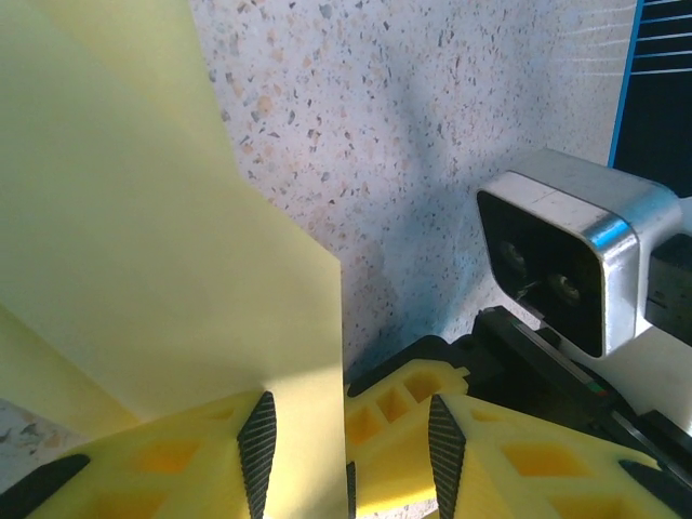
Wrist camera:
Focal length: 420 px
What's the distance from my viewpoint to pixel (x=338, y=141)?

That's 12.4 centimetres.

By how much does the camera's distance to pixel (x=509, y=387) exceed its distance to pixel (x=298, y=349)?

Roughly 3.4 centimetres.

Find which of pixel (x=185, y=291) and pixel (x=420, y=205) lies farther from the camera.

It would be pixel (x=420, y=205).

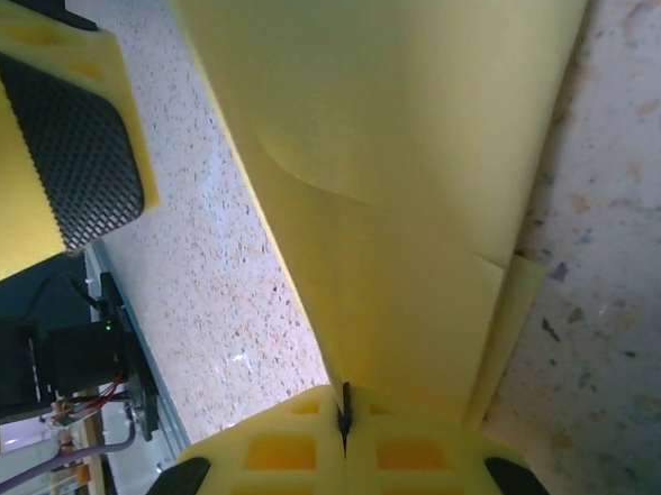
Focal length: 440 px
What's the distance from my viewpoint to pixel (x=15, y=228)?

That's 7.2 centimetres.

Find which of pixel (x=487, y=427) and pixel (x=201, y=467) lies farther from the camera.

It would be pixel (x=487, y=427).

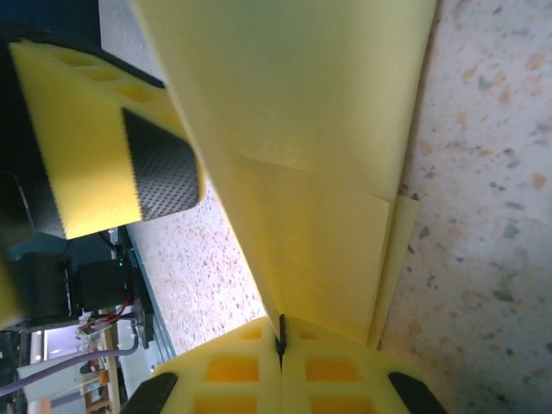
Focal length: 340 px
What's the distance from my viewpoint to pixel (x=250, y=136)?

That's 9.2 centimetres.

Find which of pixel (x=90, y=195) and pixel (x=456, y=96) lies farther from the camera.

It would be pixel (x=90, y=195).

